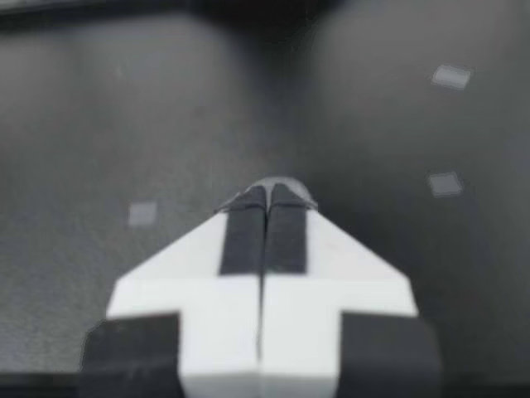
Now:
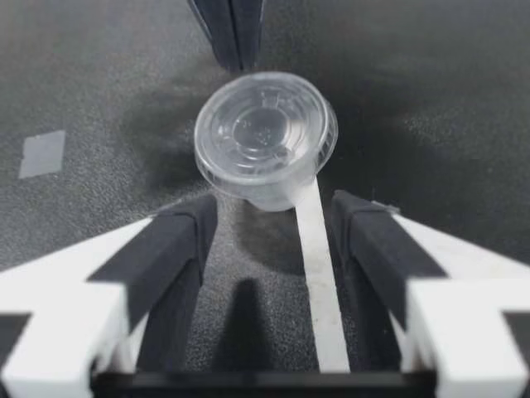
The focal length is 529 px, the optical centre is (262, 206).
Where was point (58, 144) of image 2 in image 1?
[152, 208]
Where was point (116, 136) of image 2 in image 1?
[186, 206]
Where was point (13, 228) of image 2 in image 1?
[125, 251]
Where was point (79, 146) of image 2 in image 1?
[164, 210]
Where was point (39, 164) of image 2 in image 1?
[140, 218]
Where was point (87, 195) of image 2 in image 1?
[169, 236]
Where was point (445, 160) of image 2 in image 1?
[367, 230]
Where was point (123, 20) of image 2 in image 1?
[191, 144]
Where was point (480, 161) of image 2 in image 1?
[384, 232]
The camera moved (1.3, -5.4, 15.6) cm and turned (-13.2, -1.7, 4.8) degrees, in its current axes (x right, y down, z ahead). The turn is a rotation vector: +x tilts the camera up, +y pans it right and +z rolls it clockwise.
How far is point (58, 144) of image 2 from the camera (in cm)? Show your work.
Same point in image 1: (152, 208)
Lens distortion: small
Corrected for the turn = (152, 208) rotated by (13.2, 1.7, -4.8) degrees = (161, 93)
Disparity in x = 161 - 58 = 103 px
Pixels from centre = 161 - 262 = -101 px
Depth = (focal length * move right - pixels from centre * move ahead) / disparity = (529 * 1.3 - (-101) * 15.6) / 103 = (687.7 - (-1575.6)) / 103 = 2263.3 / 103 = 22.0 cm
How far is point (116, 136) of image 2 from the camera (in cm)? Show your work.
Same point in image 1: (186, 206)
Lens distortion: small
Corrected for the turn = (186, 206) rotated by (13.2, 1.7, -4.8) degrees = (195, 88)
Disparity in x = 195 - 116 = 79 px
Pixels from centre = 195 - 262 = -67 px
Depth = (focal length * move right - pixels from centre * move ahead) / disparity = (529 * 1.3 - (-67) * 15.6) / 79 = (687.7 - (-1045.2)) / 79 = 1732.9 / 79 = 21.9 cm
